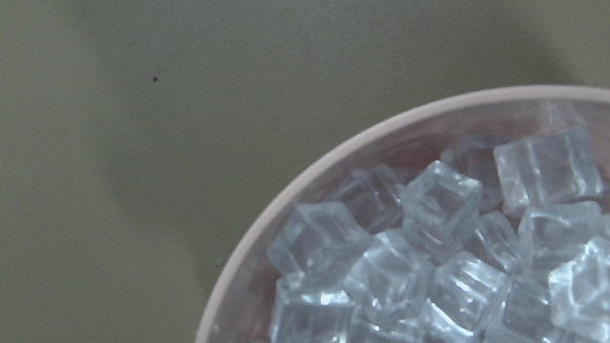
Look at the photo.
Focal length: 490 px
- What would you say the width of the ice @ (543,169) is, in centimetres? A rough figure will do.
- around 3 centimetres
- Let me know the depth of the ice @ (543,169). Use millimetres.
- around 162 millimetres
